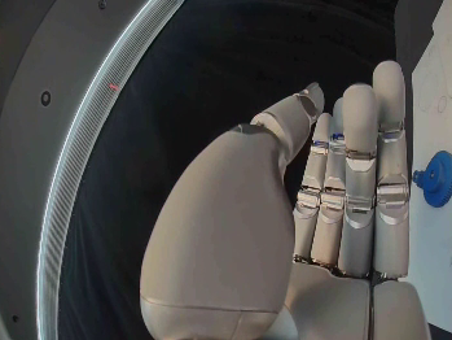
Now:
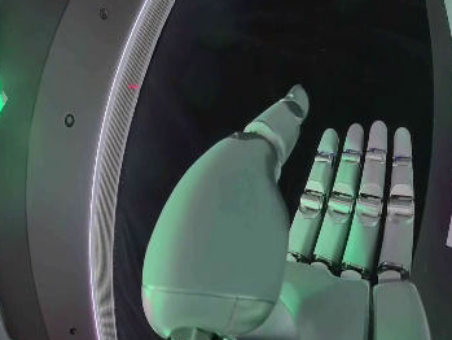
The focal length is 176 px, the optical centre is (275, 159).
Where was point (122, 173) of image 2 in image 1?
[85, 171]
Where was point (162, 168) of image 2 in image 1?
[127, 179]
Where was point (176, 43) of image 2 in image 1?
[164, 58]
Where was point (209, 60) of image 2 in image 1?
[191, 86]
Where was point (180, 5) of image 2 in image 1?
[175, 22]
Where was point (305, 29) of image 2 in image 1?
[285, 81]
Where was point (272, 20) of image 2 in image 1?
[257, 65]
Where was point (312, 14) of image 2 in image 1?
[295, 70]
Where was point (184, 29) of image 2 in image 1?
[174, 47]
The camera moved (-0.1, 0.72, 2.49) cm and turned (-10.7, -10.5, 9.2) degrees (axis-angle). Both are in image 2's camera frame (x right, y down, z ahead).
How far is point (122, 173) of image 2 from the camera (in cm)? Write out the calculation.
Match in image 1: (85, 171)
Lens distortion: too large to triangulate
Depth ≈ 104.5 cm
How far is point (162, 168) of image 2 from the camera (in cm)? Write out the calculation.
Match in image 1: (127, 179)
Lens distortion: too large to triangulate
Depth ≈ 87.4 cm
